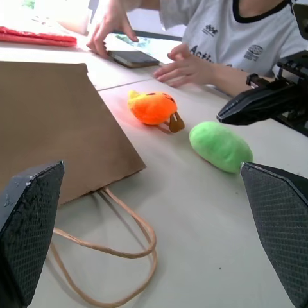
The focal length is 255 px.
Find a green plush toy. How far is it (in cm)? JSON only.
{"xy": [221, 145], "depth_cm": 34.5}
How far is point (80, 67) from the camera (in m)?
0.307
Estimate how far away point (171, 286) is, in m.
0.198
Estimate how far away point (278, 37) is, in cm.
68.9
